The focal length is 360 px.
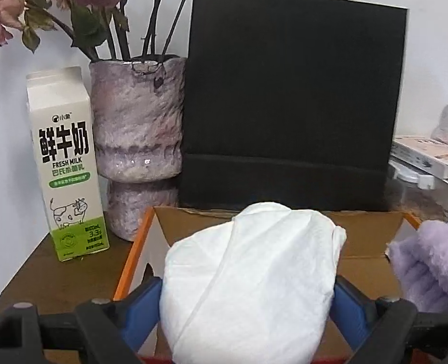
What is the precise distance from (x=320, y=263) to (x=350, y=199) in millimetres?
310

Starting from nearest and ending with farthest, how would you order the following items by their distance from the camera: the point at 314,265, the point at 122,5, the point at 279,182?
the point at 314,265, the point at 122,5, the point at 279,182

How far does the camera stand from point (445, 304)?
0.457ft

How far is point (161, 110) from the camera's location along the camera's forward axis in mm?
410

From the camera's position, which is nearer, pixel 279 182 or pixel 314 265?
pixel 314 265

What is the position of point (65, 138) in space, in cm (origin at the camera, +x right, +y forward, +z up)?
(-18.1, 38.1, 5.0)

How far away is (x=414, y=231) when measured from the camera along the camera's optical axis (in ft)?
1.31

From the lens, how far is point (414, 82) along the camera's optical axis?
48.4cm

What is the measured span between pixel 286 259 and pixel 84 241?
14.14 inches

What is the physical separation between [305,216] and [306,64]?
0.887ft

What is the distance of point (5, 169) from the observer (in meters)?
0.57

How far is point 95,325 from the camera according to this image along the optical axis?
85 millimetres

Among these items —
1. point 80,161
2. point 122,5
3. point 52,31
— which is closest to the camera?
point 122,5

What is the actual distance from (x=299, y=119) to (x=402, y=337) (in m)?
0.35

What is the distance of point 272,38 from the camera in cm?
38.1

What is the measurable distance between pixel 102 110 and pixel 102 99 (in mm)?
15

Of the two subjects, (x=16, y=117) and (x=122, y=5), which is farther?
(x=16, y=117)

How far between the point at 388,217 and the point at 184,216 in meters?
0.26

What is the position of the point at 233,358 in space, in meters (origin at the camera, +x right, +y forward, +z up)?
(0.003, 0.108, -0.058)

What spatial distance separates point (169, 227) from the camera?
0.43 m

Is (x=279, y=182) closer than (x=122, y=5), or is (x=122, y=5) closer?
(x=122, y=5)

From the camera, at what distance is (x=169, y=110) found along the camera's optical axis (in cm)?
41.7

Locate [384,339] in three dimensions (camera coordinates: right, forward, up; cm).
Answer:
(3.7, 7.3, -3.7)
